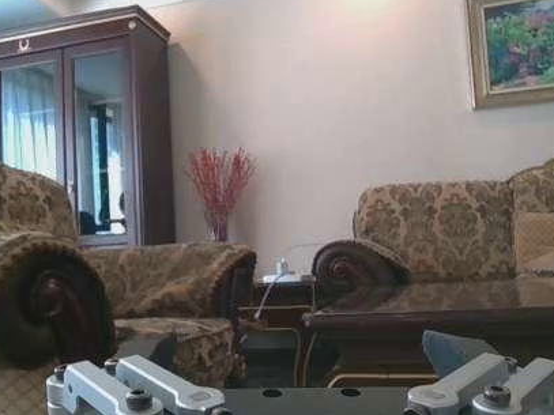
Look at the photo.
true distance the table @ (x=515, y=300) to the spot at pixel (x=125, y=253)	4.1 ft
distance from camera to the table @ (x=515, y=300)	2.9 ft
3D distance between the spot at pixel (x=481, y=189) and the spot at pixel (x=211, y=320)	5.4 ft
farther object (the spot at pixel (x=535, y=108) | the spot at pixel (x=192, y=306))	the spot at pixel (x=535, y=108)
